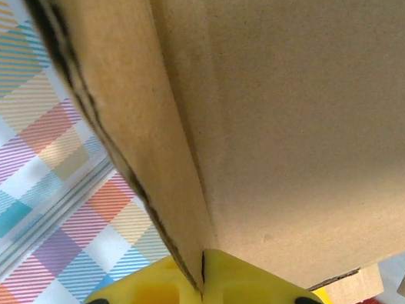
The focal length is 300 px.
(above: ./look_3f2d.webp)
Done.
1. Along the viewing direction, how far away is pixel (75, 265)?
Seen from the camera, pixel (75, 265) lies at a depth of 0.739 m.
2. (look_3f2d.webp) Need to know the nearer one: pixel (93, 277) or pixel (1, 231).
For pixel (93, 277) versus pixel (1, 231), closer to the camera is pixel (1, 231).
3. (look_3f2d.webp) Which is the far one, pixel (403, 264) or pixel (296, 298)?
Of pixel (403, 264) and pixel (296, 298), the more remote from the camera is pixel (403, 264).
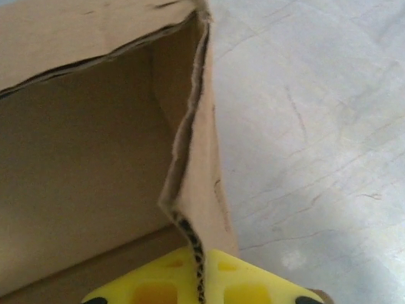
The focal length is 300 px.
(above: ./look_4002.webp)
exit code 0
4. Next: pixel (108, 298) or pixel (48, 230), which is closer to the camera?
Between pixel (48, 230) and pixel (108, 298), the nearer to the camera turns out to be pixel (108, 298).
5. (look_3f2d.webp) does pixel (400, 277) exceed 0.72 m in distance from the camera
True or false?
False
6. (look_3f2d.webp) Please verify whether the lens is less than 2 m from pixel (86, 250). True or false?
True
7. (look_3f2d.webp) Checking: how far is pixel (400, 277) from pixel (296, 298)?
A string stretched from pixel (400, 277) to pixel (296, 298) would measure 0.368 m.
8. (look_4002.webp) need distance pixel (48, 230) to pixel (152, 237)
The actual distance between pixel (48, 230) and pixel (152, 237) is close to 0.068 m.
